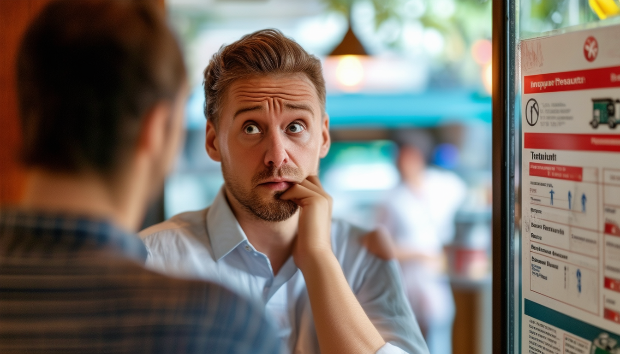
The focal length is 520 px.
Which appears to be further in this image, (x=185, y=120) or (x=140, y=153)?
(x=185, y=120)

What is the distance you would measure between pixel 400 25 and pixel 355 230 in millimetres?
4314

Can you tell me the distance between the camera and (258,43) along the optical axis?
1.33 m

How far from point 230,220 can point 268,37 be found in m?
0.50

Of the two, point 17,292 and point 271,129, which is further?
point 271,129

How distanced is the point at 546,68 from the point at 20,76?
3.13 ft

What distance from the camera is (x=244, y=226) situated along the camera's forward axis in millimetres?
1422

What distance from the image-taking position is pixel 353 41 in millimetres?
3191

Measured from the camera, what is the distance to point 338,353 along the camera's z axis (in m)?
1.14

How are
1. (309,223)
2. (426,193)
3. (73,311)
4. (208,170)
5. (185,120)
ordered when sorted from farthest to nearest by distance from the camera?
(208,170) > (426,193) > (309,223) > (185,120) > (73,311)

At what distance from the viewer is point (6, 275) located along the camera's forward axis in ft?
2.34

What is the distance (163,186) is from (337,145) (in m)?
3.19

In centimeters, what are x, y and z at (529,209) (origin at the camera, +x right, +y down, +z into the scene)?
(47, 7, 111)

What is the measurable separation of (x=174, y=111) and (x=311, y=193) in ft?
1.97

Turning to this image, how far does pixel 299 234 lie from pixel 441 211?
298cm

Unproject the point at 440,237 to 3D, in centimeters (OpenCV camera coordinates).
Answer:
(103, 48, 408)

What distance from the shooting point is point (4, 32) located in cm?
165

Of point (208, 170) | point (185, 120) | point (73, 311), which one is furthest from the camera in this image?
point (208, 170)

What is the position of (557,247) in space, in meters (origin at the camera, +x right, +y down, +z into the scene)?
(0.50, 0.14, 1.04)

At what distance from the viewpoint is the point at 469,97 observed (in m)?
3.99

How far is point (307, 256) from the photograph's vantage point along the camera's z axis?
49.6 inches

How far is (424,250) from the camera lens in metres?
3.57
